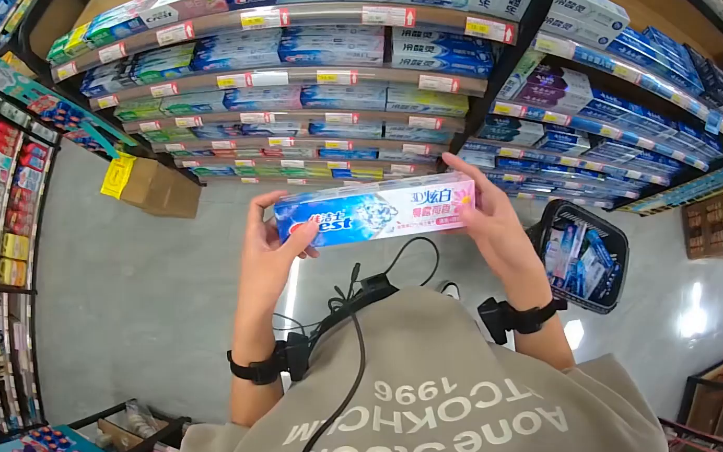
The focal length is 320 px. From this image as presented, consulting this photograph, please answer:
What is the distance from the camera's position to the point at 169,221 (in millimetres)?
1582

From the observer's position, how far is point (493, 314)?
40.7 centimetres

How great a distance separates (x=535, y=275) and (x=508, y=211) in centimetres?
9.0

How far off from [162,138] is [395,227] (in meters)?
1.06

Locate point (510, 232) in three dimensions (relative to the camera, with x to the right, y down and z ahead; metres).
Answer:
(0.172, 0.007, 0.344)

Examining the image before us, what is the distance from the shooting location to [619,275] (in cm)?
109.5

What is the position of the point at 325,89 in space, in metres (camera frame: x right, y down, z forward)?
(-0.095, -0.371, 0.815)

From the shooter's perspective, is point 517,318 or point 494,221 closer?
point 494,221

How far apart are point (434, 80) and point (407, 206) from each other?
45.3 cm

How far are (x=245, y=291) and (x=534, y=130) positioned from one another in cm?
98.4

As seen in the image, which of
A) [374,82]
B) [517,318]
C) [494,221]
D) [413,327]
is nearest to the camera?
[494,221]

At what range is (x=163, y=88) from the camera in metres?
0.67

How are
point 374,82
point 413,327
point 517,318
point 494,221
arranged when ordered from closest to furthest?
point 494,221 → point 517,318 → point 413,327 → point 374,82

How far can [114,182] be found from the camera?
1.16 metres

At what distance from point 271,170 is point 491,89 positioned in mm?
1009

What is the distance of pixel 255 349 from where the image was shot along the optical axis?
0.36 m

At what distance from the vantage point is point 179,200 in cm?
140.1

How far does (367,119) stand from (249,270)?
0.74 metres

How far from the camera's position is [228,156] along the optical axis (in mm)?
1231

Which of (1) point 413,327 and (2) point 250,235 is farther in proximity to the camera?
(1) point 413,327

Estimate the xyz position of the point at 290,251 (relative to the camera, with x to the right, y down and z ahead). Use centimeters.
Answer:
(-8.0, 2.9, 35.4)

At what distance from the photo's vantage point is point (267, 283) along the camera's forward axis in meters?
0.35
